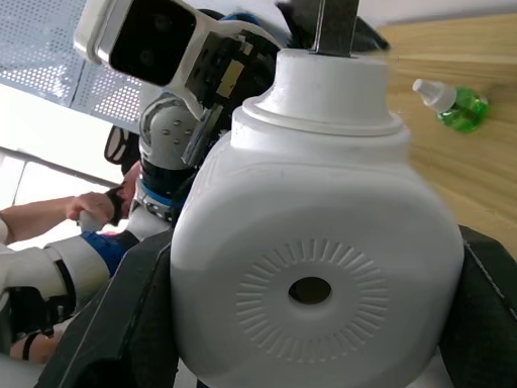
<question>Can you estimate how long the green bottle is?</question>
<answer>I'd say 7.9 centimetres.</answer>
<question>I need the width of the green bottle.</question>
<answer>3.6 centimetres</answer>
<question>Please report the distance between the lens and the green bottle.</question>
<answer>39.7 centimetres or so.</answer>
